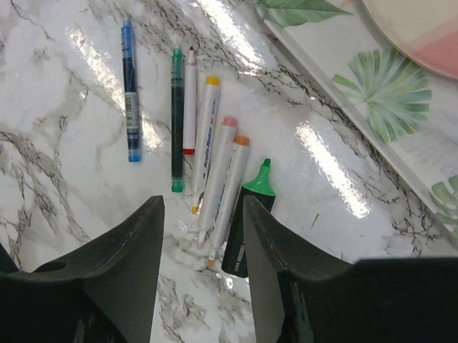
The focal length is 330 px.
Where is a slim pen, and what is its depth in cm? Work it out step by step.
Position in the image: (127, 33)
Opposite edges: (126, 20), (135, 161)
Apparent size = sqrt((135 - 126)**2 + (161 - 20)**2) = 141 px
Actual size ~ 11.5 cm
Depth = focal length * actual size / apparent size = 330 * 11.5 / 141 = 26.9 cm
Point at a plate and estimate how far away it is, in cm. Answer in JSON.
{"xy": [424, 1], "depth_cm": 22.6}
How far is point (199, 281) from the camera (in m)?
0.285
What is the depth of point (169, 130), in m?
0.276
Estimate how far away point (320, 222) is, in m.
0.266
